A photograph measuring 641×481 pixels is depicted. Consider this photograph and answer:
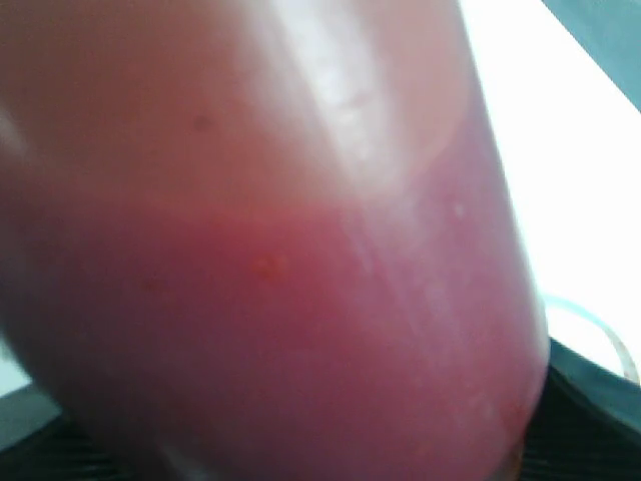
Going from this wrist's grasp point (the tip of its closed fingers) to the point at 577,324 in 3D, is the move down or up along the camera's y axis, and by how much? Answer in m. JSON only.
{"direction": "down", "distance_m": 0.036}

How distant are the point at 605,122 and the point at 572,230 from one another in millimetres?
131

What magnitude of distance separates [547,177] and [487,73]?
0.339 ft

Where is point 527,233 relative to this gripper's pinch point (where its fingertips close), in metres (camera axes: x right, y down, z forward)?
(0.150, -0.025, 0.242)

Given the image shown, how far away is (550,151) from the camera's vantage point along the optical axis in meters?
0.407

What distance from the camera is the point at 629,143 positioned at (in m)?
0.441

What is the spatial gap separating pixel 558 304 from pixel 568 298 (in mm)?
11

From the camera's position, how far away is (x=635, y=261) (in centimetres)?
38.5

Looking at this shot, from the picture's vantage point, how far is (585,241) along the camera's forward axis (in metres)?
0.378

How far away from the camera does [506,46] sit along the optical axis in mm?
446

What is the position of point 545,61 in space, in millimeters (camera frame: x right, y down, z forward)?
(205, -146, 454)

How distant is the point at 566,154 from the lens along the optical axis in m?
0.411

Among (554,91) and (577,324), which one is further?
(554,91)

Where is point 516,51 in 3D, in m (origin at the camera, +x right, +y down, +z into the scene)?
(0.176, -0.153, 0.447)

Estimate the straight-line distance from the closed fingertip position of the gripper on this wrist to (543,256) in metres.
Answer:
0.288

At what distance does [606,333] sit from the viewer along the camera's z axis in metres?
0.348

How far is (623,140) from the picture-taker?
44.1 cm

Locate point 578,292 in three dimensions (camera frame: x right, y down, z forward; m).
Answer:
(0.185, 0.050, 0.356)

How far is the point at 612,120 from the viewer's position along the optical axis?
44.8 cm

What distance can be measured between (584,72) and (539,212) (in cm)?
17.9

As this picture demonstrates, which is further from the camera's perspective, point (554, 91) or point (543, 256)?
point (554, 91)

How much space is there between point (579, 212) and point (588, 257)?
3.7cm
